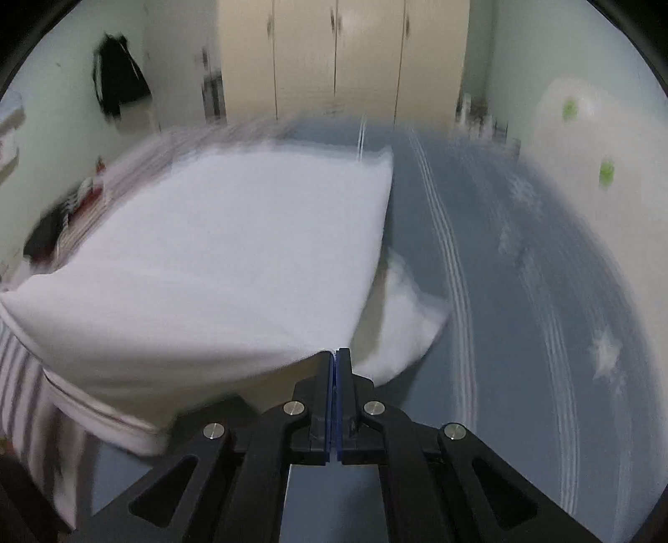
[request] From where the camera stands, is the point at x=465, y=143 or the point at x=375, y=443 closer?
[reply] The point at x=375, y=443
[request] what is distance of the point at x=252, y=126 to the camera
[reply] 34.6 in
[request] From the camera's viewpoint, is the point at x=540, y=248 closer in than the point at x=517, y=324? True or false?
[reply] False
